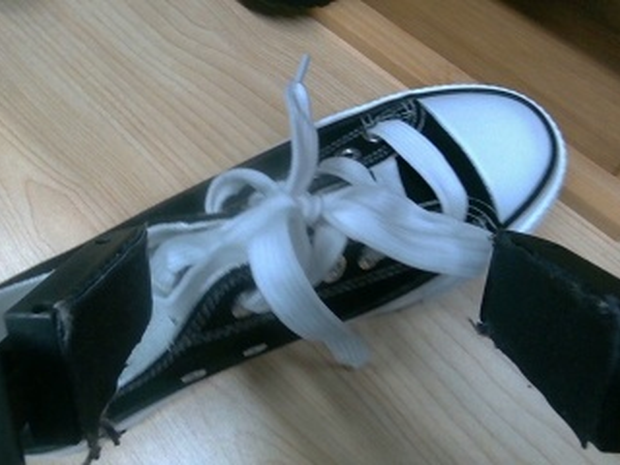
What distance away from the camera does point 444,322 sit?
0.623 feet

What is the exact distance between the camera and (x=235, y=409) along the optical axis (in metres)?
0.172

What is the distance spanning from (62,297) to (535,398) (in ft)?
0.613

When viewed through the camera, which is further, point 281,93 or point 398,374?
point 281,93

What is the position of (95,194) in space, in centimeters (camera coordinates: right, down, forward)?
(-10.7, -1.9, 20.1)

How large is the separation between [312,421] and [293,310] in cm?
9.3

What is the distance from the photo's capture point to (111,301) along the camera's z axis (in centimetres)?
7.4

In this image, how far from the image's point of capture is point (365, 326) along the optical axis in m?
0.187

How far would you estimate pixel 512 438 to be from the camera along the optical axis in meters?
0.176

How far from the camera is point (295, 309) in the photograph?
100 mm

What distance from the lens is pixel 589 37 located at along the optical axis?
0.244 meters

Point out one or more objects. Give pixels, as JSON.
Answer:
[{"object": "white laces", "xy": [310, 227]}]

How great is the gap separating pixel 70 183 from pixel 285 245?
155 mm

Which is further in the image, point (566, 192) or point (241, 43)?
point (241, 43)

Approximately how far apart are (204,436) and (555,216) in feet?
0.618

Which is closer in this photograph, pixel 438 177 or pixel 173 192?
pixel 438 177

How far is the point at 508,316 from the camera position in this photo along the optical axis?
90mm

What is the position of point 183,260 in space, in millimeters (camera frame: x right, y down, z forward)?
(-38, 8, 123)
